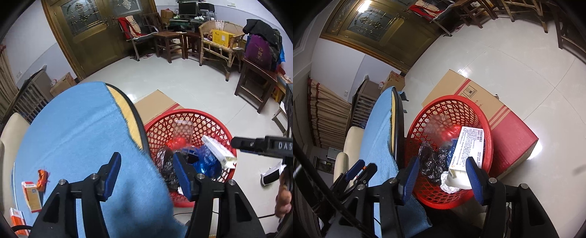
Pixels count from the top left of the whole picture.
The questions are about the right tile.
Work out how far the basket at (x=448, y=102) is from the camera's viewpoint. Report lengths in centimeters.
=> 26 cm.
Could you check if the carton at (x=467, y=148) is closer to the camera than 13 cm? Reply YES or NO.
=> NO.
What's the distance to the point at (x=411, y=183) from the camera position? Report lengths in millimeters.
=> Approximately 87 mm.
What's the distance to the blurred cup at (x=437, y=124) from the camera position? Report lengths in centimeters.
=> Around 33 cm.
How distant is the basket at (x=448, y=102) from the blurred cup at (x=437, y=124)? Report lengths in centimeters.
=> Somewhere around 9 cm.
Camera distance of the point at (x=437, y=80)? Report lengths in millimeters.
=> Roughly 1374 mm from the viewpoint.
